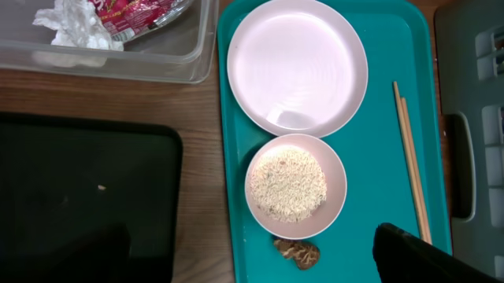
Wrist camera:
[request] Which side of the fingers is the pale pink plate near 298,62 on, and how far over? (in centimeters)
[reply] 6.1 cm right
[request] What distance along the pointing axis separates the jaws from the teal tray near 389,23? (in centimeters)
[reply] 34.5 cm
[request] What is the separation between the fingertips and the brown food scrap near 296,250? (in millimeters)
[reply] 237 mm
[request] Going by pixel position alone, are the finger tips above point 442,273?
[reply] Yep
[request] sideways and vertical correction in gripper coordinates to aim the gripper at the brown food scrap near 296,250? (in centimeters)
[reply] 5.3 cm right / 17.8 cm down
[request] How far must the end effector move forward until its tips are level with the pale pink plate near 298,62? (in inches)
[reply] 11.3 in
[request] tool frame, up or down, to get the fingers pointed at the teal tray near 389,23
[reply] Up
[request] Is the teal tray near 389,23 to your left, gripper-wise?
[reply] Nope
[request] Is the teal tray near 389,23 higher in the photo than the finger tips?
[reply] Yep
